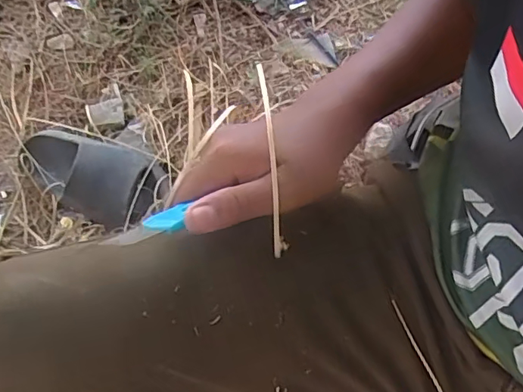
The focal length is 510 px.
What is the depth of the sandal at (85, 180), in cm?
77.1
